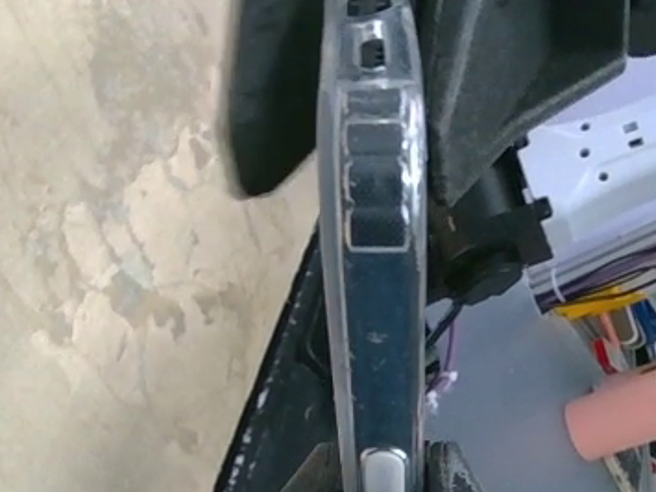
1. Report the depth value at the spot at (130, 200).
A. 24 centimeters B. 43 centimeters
B. 43 centimeters
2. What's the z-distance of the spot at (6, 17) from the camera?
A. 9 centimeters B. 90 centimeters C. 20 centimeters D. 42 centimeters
D. 42 centimeters
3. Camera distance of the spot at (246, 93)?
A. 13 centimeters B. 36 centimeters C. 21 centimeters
A. 13 centimeters
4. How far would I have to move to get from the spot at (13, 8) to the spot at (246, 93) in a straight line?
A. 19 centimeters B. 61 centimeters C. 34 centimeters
C. 34 centimeters
